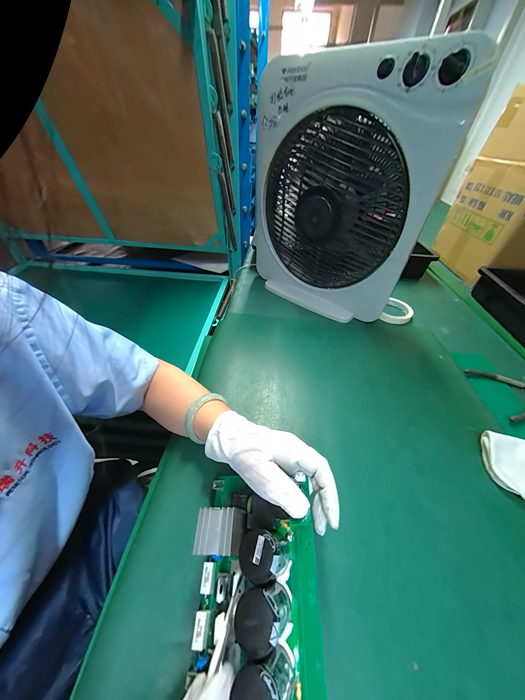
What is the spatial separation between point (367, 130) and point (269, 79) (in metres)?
0.21

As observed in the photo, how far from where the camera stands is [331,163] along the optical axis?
1.364 feet

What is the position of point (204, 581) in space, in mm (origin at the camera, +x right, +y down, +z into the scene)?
(-55, 221, 224)

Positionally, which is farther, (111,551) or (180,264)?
(180,264)

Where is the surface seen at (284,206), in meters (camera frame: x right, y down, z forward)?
(0.049, -0.321, 0.521)

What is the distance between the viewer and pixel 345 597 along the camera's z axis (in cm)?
23.5

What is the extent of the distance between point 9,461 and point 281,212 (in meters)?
0.59

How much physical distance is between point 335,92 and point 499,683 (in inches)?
28.95

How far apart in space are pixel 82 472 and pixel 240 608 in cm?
20.7

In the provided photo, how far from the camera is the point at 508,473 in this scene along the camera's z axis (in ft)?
1.04

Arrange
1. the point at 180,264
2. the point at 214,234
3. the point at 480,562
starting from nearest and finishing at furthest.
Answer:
the point at 480,562 → the point at 214,234 → the point at 180,264

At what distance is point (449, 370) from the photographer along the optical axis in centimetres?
46.5

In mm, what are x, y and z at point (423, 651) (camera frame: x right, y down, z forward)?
(146, 273, 212)

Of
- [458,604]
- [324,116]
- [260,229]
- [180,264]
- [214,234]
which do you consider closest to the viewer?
[458,604]

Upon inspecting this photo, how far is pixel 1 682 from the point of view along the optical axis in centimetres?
22.5

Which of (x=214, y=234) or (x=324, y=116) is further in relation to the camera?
(x=214, y=234)

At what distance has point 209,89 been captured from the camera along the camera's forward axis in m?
0.52

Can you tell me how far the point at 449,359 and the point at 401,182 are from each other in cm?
35.5

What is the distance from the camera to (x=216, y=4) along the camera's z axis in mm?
453

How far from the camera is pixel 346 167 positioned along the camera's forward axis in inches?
16.03

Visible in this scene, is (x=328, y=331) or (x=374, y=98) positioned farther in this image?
(x=328, y=331)

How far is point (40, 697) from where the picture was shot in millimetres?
250

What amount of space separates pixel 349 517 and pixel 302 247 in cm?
51.3
